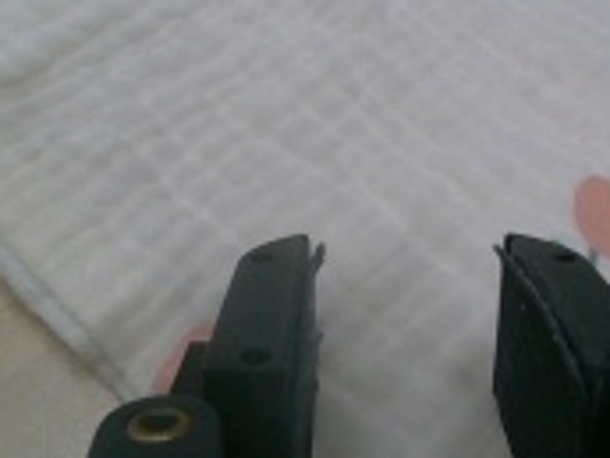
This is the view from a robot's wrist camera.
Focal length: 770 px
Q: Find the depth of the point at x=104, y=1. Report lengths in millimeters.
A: 151
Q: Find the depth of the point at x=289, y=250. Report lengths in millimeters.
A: 96
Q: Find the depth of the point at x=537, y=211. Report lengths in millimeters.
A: 139
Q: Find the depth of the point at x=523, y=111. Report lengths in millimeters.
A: 151
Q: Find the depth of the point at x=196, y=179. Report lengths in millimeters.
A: 133
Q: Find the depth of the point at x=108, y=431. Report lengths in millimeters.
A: 68
